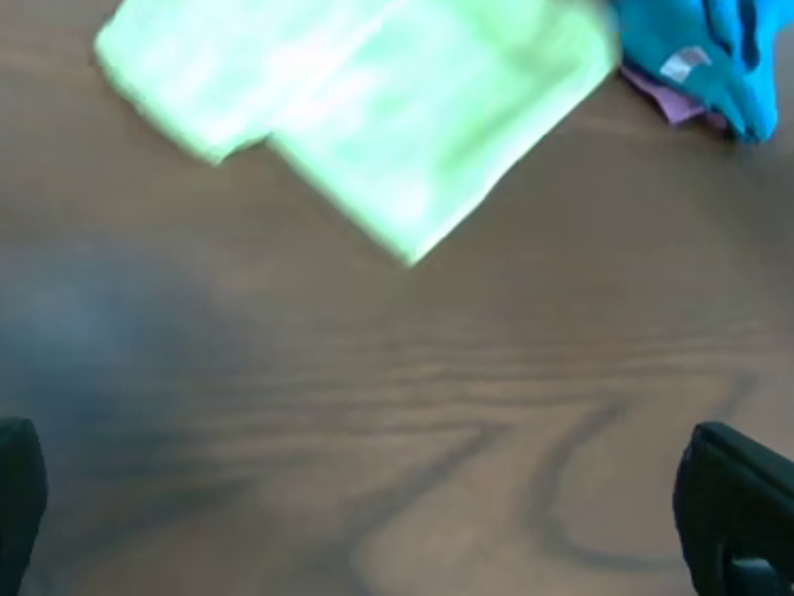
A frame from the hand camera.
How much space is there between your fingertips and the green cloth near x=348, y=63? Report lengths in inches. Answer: 11.3 inches
